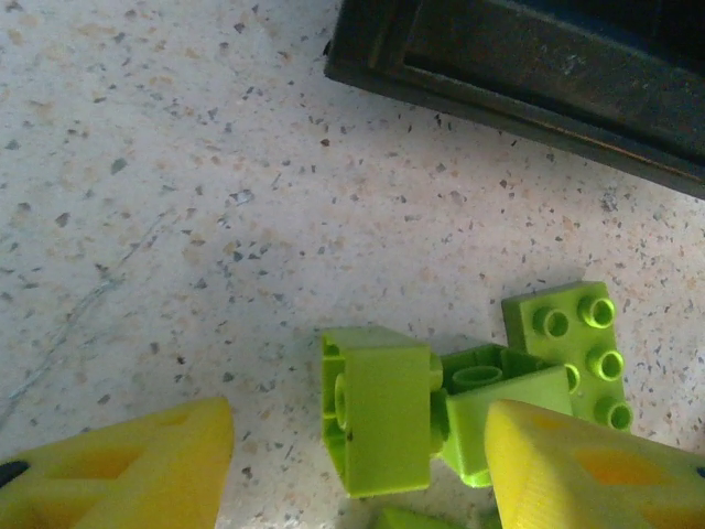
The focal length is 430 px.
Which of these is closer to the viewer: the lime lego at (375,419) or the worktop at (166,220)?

The lime lego is the nearer one.

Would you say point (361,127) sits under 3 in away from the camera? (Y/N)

N

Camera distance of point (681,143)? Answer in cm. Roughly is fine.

Estimated at 11 cm.

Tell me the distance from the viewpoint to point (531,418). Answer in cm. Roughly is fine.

Maybe 8 cm.

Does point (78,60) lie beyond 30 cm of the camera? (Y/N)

N

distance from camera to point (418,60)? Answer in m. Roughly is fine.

Around 0.09 m.

